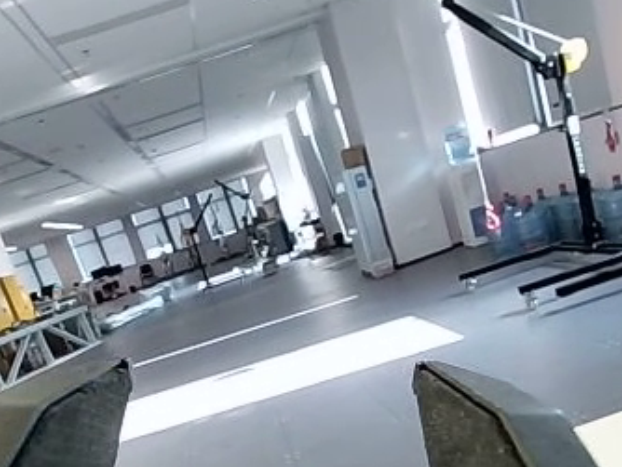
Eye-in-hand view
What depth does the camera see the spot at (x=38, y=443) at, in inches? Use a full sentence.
Relative to the camera, the spot at (x=38, y=443) sits at a depth of 2.5 inches.
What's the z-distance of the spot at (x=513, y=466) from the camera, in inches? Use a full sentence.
Looking through the camera, the spot at (x=513, y=466) is about 2.5 inches away.
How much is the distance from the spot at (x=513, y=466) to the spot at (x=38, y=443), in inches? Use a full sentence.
The actual distance between the spot at (x=513, y=466) and the spot at (x=38, y=443) is close to 2.2 inches.
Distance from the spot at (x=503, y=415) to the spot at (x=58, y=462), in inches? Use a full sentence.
Measured point to point, the spot at (x=58, y=462) and the spot at (x=503, y=415) are 2.2 inches apart.
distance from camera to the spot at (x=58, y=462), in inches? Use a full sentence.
Seen from the camera, the spot at (x=58, y=462) lies at a depth of 2.6 inches.
